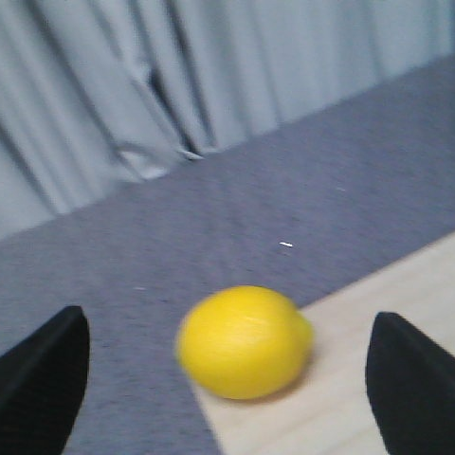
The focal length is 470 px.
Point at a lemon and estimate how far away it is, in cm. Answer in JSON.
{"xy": [245, 340], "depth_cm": 27.1}
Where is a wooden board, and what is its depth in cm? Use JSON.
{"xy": [449, 288], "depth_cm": 35.2}
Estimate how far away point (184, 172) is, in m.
0.620
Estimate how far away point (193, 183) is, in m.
0.592
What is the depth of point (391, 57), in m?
0.721
